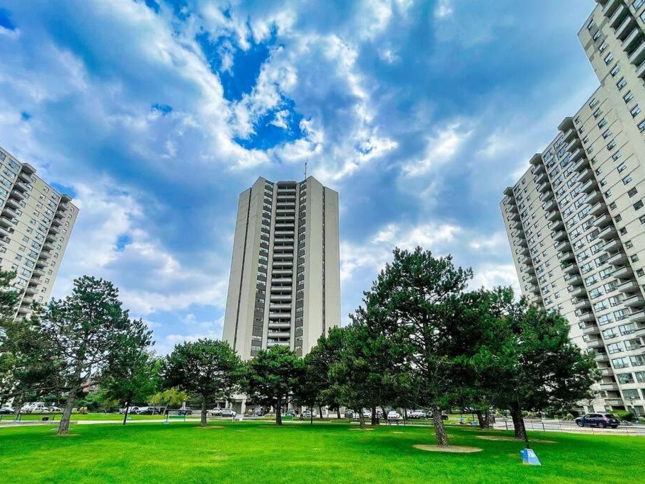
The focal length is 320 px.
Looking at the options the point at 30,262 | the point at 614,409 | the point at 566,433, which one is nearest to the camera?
the point at 566,433

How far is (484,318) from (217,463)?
17.4m

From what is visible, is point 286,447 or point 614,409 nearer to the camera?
point 286,447

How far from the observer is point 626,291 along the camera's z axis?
57.8 meters

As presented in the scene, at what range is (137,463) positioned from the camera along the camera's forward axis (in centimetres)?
1415

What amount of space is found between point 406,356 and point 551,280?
7287 centimetres

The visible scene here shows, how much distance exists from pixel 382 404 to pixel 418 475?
12.1m

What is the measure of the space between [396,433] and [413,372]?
1387cm

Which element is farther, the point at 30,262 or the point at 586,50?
the point at 30,262

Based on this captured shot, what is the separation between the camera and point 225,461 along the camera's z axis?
48.7 ft

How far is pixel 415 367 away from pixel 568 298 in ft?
221

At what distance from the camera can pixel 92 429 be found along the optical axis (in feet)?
99.8

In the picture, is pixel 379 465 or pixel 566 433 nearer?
pixel 379 465

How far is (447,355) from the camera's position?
69.7 ft

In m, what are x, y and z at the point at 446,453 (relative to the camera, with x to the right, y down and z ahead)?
(6.77, 11.60, 17.70)

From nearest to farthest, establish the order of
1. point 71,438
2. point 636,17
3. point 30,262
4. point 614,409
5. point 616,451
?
point 616,451, point 71,438, point 636,17, point 614,409, point 30,262

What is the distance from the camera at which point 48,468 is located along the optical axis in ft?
42.0

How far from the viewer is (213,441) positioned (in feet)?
76.0

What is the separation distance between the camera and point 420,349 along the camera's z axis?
2163cm

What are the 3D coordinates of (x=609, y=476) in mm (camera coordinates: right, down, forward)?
(10798, 8816, 12330)

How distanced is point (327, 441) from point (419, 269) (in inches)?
559

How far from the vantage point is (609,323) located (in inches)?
2406

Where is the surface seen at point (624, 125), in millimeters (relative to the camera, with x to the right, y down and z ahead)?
(49917, -19315, 54263)
